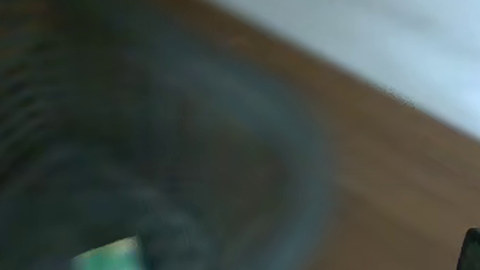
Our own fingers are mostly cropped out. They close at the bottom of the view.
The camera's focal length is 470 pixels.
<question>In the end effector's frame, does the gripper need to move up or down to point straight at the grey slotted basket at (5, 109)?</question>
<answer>down</answer>
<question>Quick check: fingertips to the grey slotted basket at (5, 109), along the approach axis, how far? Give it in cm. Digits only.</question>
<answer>30.8</answer>
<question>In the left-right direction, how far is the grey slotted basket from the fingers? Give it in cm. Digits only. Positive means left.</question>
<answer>20.7</answer>
